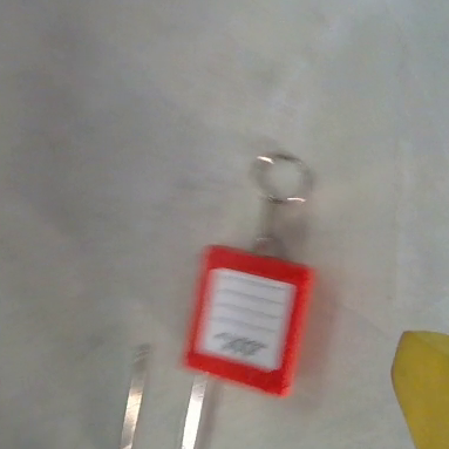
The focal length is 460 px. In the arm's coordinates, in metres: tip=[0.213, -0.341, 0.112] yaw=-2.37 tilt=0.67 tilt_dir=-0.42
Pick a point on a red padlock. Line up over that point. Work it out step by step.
Red padlock: pixel (252, 318)
Where the gripper would land: (225, 315)
Error right in the picture ~ 0.010 m
Error up in the picture ~ -0.001 m
Picture right, in the arm's axes = (cos(yaw), sin(yaw)) = (cos(-2.37), sin(-2.37)) = (-0.717, -0.697)
Picture up, in the arm's axes = (-sin(yaw), cos(yaw)) = (0.697, -0.717)
Move = error right * picture right + error up * picture up = 0.010 * (-0.717, -0.697) + (-0.001) * (0.697, -0.717) = (-0.008, -0.006) m
Target = tip + move = (0.213, -0.341) + (-0.008, -0.006) = (0.205, -0.347) m
Distance to move = sqrt((-0.008)**2 + (-0.006)**2) = 0.010 m
Lined up already (within 0.02 m)? 0.010 < 0.02, so yes
